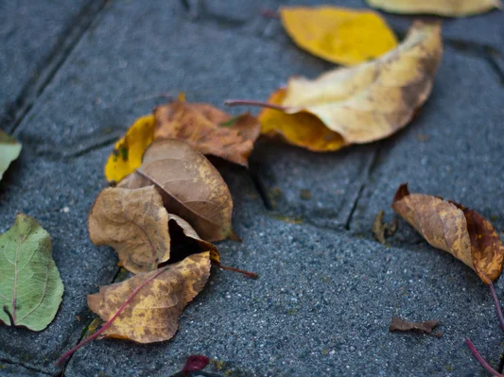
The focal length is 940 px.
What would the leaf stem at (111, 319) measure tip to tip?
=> Best guess, 2.2 inches.
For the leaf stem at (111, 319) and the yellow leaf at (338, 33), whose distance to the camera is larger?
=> I think the yellow leaf.
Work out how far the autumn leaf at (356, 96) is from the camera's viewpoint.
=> It's about 17.3 inches away.
